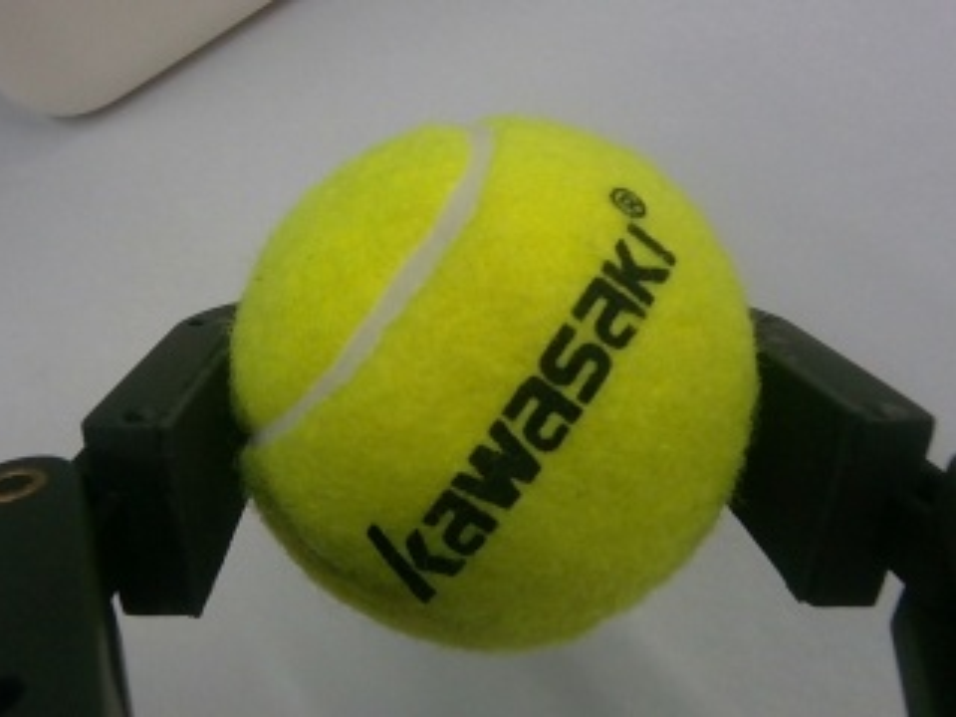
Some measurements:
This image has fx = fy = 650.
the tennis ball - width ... 63 mm
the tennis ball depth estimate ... 67 mm
